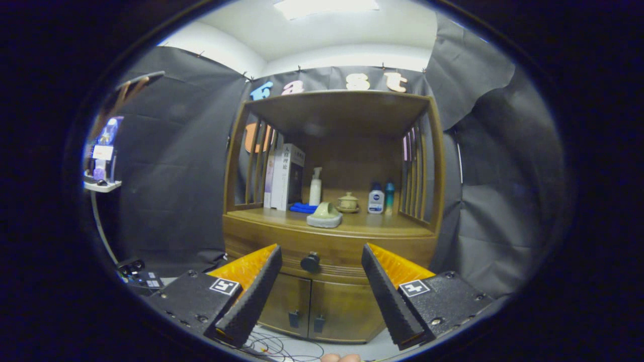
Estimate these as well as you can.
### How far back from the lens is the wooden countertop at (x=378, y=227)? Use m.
0.385 m.

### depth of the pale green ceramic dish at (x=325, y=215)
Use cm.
36.0 cm.

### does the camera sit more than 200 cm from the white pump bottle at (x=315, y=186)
No.

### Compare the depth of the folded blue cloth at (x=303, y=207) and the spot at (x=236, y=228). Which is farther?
The folded blue cloth at (x=303, y=207).

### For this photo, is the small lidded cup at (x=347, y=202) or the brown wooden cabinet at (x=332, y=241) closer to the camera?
The brown wooden cabinet.

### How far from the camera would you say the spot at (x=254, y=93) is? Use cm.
120.6 cm.

